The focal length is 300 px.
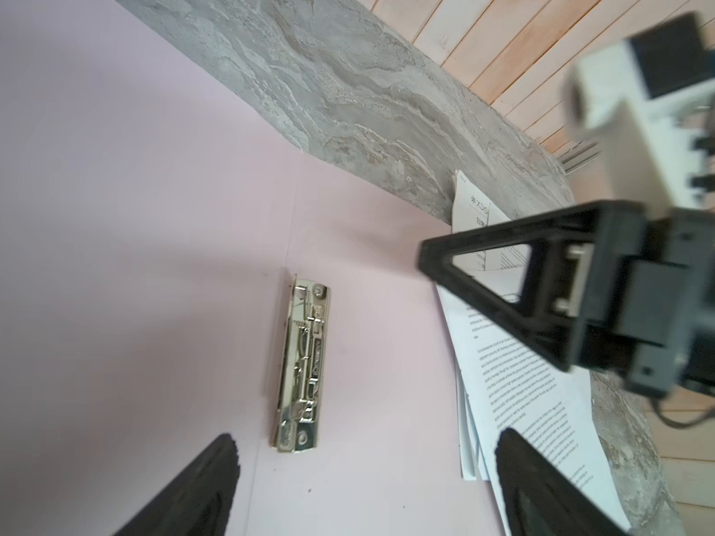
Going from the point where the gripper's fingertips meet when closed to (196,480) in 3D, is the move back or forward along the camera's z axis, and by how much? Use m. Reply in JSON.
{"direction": "back", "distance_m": 0.019}

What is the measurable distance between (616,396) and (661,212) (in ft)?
1.533

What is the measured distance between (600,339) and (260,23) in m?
0.333

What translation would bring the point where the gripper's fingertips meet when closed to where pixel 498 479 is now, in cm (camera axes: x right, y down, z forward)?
(4.2, 0.8, -0.3)

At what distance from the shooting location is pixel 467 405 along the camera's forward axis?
25.4 cm

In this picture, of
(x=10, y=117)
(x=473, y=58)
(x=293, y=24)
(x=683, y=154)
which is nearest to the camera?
(x=683, y=154)

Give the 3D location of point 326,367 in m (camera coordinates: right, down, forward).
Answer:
(-0.020, 0.062, 0.198)

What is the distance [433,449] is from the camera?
0.222 meters

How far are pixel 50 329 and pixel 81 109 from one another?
114 mm

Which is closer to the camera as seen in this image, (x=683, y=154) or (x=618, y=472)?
(x=683, y=154)

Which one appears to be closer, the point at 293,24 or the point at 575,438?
the point at 293,24

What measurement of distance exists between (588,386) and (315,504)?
1.340 feet

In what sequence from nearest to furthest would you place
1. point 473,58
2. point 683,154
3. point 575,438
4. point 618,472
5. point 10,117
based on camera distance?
1. point 683,154
2. point 10,117
3. point 575,438
4. point 618,472
5. point 473,58

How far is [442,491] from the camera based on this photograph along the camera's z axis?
214 millimetres

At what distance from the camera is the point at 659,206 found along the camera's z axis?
12.7 cm

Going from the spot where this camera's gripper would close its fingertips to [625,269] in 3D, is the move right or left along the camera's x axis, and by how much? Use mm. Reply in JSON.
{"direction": "right", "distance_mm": 97}

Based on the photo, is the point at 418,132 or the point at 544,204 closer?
the point at 418,132

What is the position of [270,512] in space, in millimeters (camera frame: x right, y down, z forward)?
(-45, 120, 155)

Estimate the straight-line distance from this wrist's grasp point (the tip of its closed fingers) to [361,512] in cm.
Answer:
12.2

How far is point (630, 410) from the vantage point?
1.509 ft

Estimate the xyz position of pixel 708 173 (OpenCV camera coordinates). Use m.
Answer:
(0.161, -0.041, 0.134)

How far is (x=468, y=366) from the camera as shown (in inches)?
10.62

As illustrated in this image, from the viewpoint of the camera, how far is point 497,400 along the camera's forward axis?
278 mm

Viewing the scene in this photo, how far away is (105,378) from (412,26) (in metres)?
0.527

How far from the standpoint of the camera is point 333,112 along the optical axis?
0.289 meters

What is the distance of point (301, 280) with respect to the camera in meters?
0.208

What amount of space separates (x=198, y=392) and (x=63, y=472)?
2.09 inches
